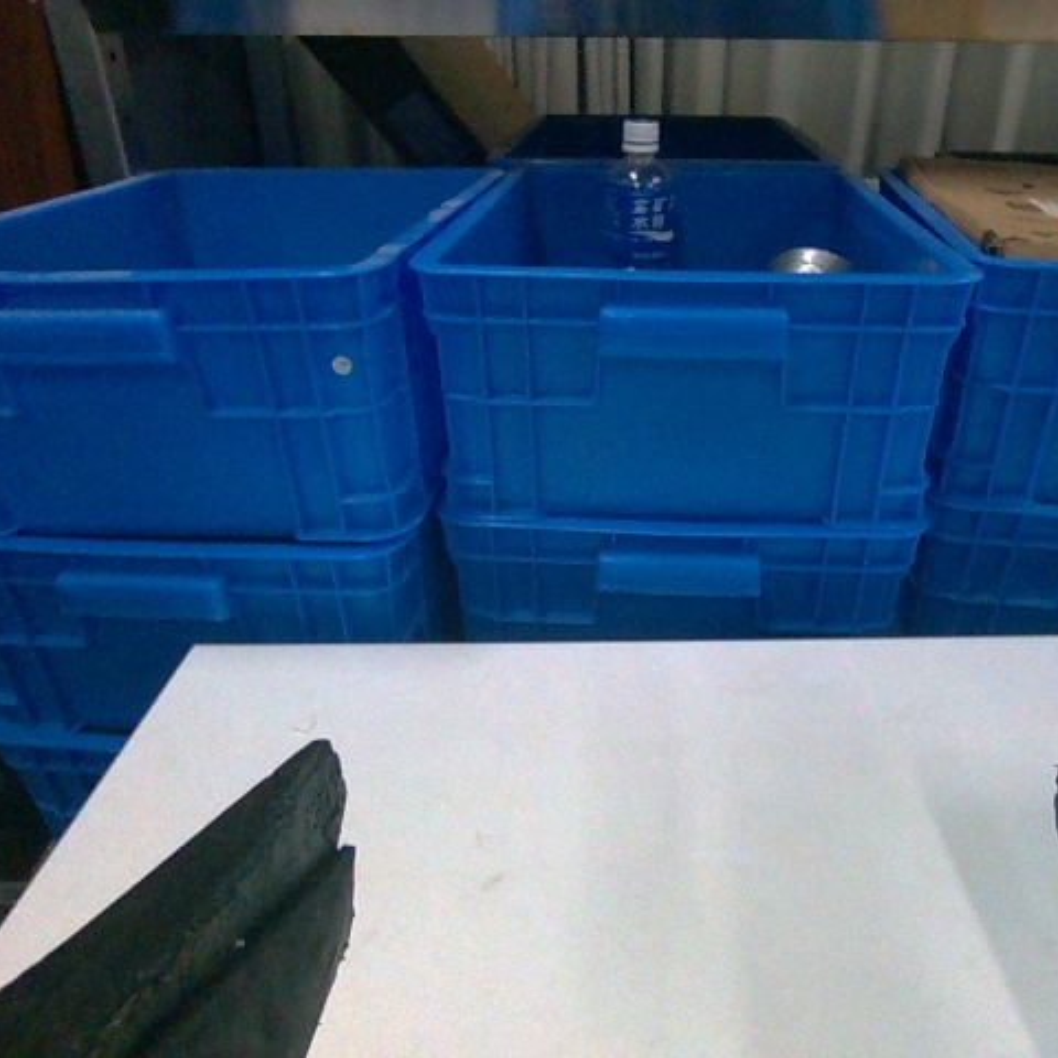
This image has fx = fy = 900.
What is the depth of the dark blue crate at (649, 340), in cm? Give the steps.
Actual size ≈ 28.9 cm
Opposite edges: (438, 336), (949, 347)
Size in the image = √((949 − 438)² + (347 − 336)²) = 511 px
Distance = focal length × actual size / size in the image = 900 × 28.9 / 511 = 50.9 cm
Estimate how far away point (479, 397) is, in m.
0.523
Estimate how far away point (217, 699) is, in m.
0.495
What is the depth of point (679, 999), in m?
0.344
